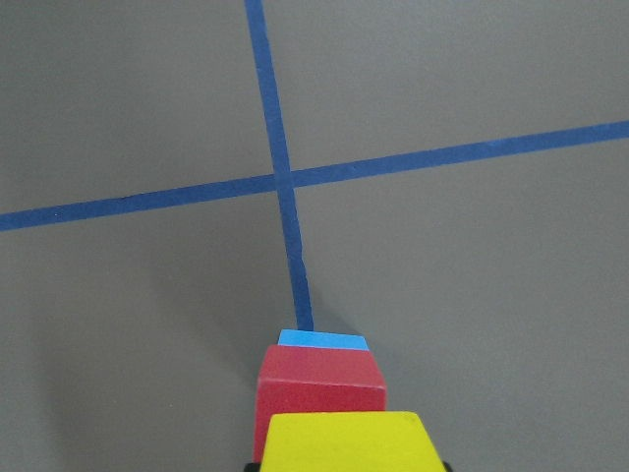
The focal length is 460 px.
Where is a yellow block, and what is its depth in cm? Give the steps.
Position in the image: (361, 442)
Endpoints: (266, 441), (429, 441)
Size in the image = 429 - 266 = 163 px
True size ≈ 5.1 cm
Distance = focal length · true size / size in the image = 460 · 5.1 / 163 = 14.4 cm
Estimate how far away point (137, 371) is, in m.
0.277
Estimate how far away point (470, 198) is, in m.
0.270
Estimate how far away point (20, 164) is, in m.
0.270
